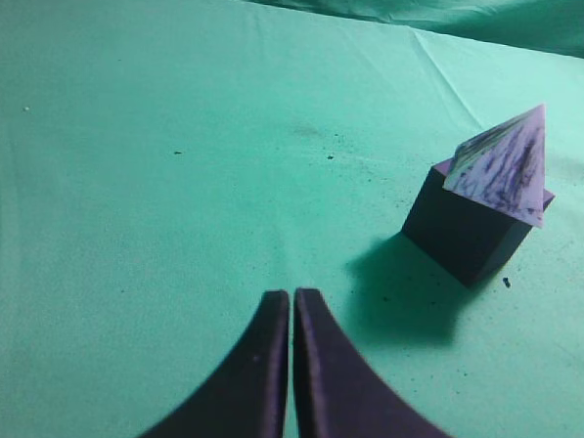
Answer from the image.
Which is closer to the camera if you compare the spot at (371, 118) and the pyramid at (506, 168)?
the pyramid at (506, 168)
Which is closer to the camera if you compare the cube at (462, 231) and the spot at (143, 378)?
the spot at (143, 378)
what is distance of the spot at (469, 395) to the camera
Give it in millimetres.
263 mm or so.
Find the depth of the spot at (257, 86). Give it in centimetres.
47.3 cm.
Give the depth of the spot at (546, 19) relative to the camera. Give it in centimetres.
That's 72.3 cm.
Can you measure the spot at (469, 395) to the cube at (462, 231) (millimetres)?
They're about 100 mm apart.
